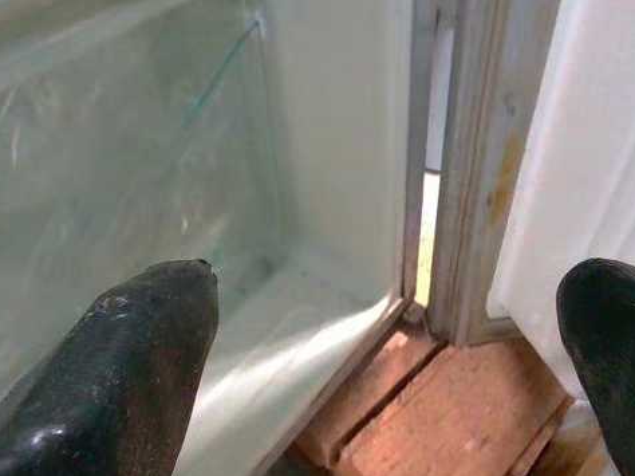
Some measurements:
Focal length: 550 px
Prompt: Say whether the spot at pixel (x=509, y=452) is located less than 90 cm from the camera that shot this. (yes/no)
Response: Yes.

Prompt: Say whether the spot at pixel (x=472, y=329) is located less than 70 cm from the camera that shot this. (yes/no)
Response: Yes.

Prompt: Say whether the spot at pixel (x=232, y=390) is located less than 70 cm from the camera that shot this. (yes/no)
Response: Yes.

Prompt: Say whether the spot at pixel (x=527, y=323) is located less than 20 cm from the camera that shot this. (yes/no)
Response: No.

